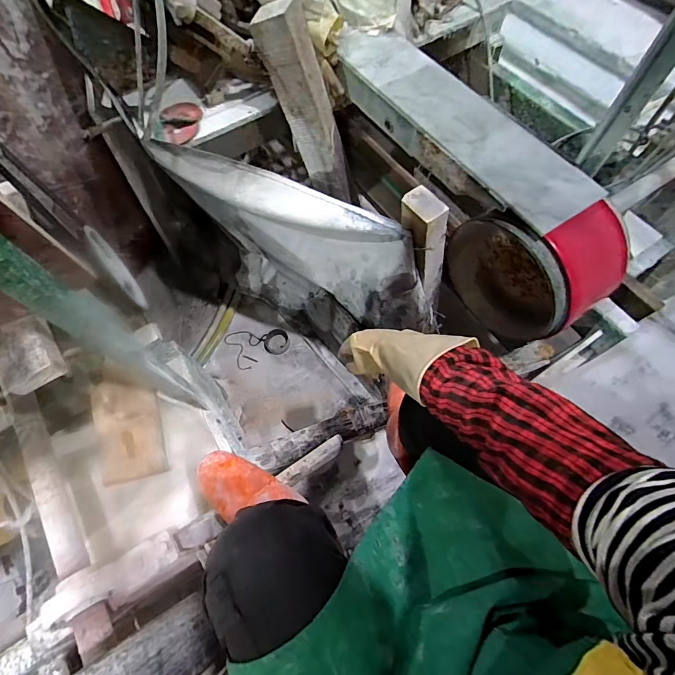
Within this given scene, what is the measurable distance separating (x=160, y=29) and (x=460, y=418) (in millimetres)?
699

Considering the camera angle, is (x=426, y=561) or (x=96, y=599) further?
(x=96, y=599)

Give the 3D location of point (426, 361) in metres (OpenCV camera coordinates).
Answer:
(0.108, 0.028, 0.445)

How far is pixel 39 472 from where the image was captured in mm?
583

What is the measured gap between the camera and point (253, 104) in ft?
2.723

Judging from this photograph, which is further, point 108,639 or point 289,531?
point 108,639

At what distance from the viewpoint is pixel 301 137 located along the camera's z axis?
0.856m

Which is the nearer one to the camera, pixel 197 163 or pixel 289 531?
pixel 289 531

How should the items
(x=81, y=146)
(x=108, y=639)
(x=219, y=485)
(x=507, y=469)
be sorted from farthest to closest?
(x=81, y=146)
(x=219, y=485)
(x=108, y=639)
(x=507, y=469)

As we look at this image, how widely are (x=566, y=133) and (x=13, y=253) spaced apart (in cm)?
131.6

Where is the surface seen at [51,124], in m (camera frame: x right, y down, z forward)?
(-0.717, -0.534, 0.925)

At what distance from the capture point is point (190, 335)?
138.4 centimetres

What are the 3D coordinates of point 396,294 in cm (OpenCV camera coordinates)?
(14.3, -10.3, 89.2)

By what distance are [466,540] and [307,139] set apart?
33.28 inches

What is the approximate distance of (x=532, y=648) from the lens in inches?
13.43

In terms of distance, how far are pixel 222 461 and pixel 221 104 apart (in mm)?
773

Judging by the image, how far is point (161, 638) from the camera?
44.2 cm

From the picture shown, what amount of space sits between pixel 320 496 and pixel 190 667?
0.699 meters

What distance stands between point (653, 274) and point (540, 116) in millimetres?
582

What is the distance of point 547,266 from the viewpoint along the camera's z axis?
0.596m

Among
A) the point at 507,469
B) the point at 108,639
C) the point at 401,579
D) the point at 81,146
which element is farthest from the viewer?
the point at 81,146

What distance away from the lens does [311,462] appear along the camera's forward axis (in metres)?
0.747

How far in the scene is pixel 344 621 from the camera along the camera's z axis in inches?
12.46
